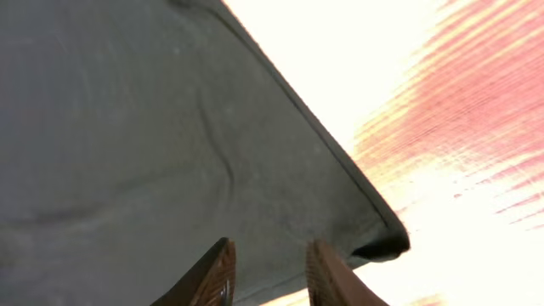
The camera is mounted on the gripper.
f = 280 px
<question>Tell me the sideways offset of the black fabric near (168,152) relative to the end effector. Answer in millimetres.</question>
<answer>98 left</answer>
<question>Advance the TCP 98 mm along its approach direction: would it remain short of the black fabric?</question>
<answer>yes</answer>
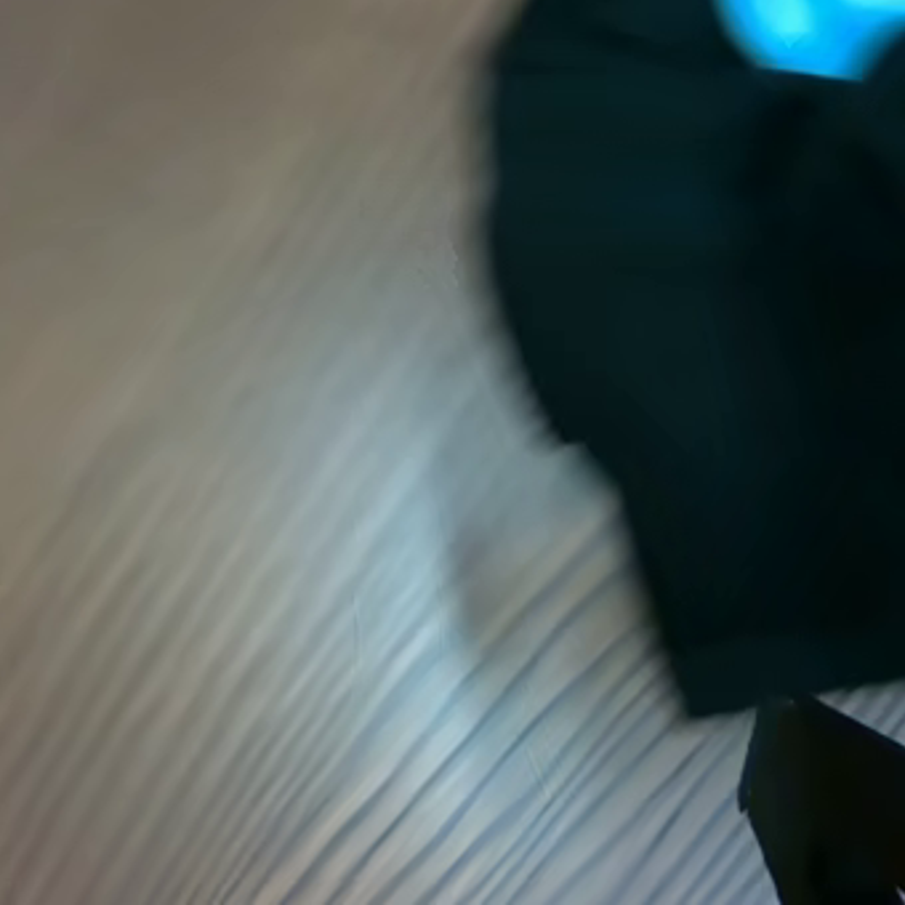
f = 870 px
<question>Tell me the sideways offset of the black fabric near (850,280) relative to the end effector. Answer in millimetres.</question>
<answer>121 right</answer>
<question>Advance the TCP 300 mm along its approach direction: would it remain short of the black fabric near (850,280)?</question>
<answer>no</answer>
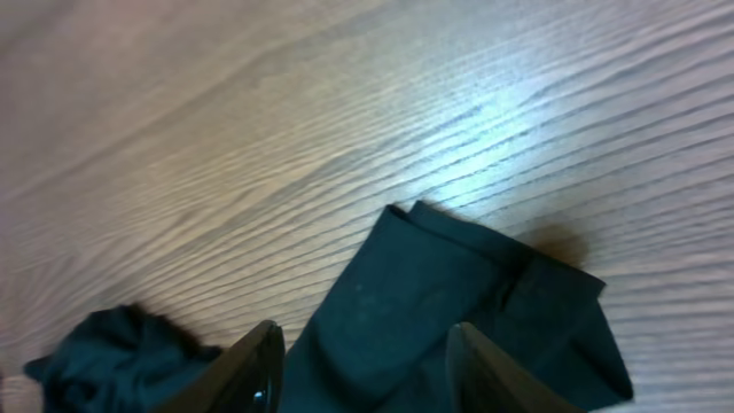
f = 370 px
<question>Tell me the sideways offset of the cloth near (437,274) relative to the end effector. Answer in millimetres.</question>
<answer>48 right</answer>
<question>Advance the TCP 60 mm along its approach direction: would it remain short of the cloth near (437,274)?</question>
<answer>yes</answer>
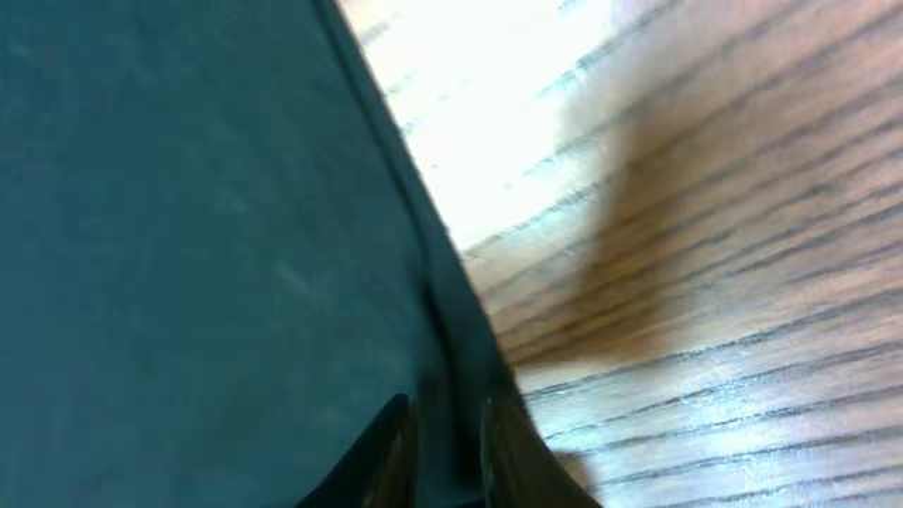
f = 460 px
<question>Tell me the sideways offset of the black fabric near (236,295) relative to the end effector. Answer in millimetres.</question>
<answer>57 left</answer>
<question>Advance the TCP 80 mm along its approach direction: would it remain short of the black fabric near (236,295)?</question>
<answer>no</answer>
